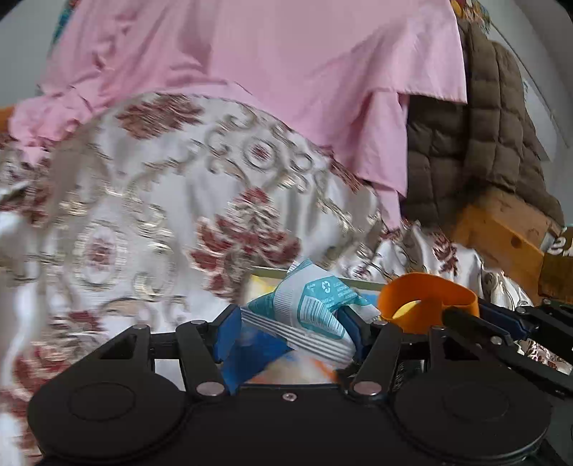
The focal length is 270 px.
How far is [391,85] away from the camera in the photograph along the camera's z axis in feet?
1.746

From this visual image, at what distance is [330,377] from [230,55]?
2.641ft

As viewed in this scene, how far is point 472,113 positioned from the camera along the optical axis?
490 millimetres

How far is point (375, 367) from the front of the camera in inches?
2.71

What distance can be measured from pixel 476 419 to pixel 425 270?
464 millimetres

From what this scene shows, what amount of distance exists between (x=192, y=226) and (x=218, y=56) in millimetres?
577

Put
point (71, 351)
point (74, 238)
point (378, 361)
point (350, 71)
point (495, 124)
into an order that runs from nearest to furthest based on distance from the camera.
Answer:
point (378, 361) < point (71, 351) < point (74, 238) < point (495, 124) < point (350, 71)

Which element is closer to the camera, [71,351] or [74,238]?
[71,351]

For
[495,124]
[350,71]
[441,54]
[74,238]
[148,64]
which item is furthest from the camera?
[350,71]

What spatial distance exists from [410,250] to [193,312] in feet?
1.399

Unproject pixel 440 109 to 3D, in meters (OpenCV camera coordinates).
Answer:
(0.386, -0.354, 0.542)

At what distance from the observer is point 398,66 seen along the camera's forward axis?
52.7 centimetres

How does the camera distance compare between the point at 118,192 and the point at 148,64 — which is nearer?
the point at 118,192

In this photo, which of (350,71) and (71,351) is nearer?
(71,351)

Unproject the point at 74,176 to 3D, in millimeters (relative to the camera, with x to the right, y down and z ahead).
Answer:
(-305, -99, 277)

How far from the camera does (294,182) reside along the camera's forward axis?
0.426 m

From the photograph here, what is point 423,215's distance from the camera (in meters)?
0.615

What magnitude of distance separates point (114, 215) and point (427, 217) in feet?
2.152

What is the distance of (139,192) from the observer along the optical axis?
310 mm

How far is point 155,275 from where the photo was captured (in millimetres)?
296

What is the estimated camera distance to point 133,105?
1.346 feet

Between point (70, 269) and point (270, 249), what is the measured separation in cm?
27.9

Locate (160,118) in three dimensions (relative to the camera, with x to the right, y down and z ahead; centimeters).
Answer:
(-22.7, -22.6, 39.0)
